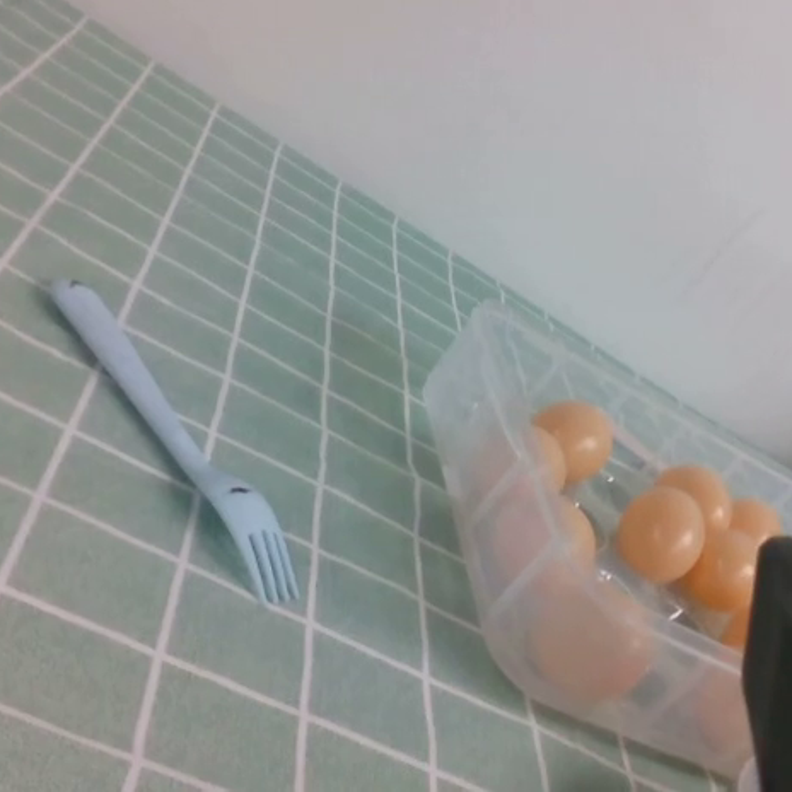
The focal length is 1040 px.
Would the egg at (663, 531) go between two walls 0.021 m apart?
No.
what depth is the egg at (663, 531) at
About 19.5 in.
